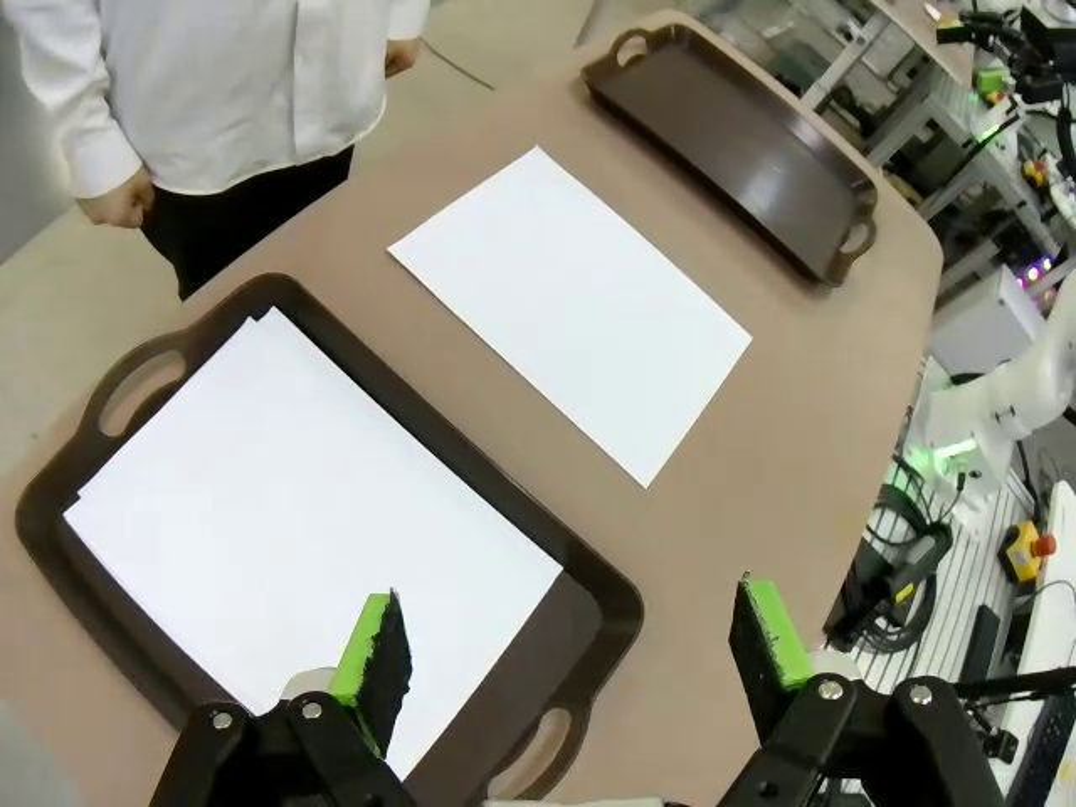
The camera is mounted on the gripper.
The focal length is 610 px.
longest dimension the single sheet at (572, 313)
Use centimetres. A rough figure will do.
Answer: It's about 30 cm long.
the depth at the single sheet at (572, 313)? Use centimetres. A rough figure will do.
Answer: Its depth is about 53 cm.
